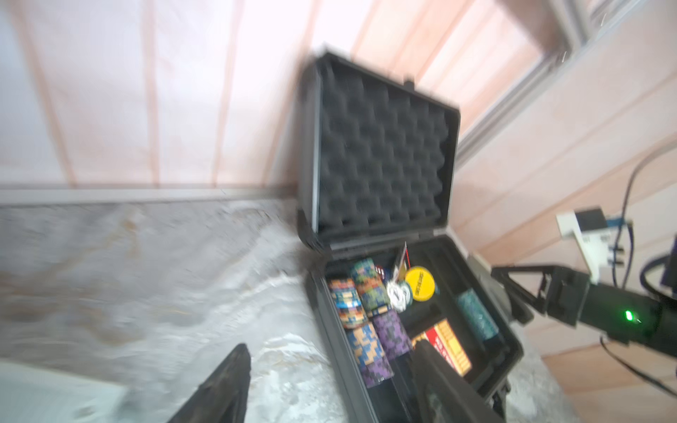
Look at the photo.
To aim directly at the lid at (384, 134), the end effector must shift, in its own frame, up.
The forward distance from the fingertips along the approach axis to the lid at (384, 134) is 11.4 in.
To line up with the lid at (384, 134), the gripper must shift right.
